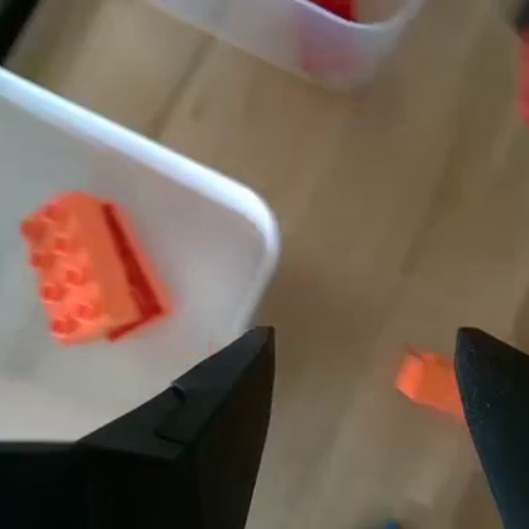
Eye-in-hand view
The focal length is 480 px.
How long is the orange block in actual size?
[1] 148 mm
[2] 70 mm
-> [2]
